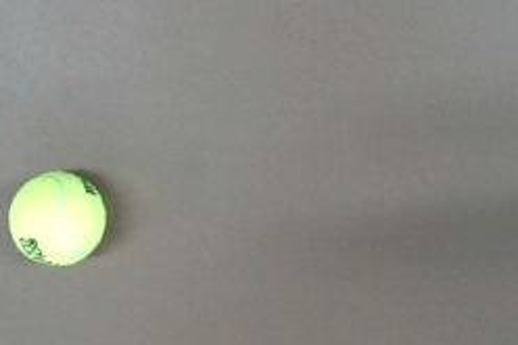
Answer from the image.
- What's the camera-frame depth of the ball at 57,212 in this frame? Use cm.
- Around 57.5 cm.
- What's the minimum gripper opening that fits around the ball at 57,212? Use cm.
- Around 6.8 cm.
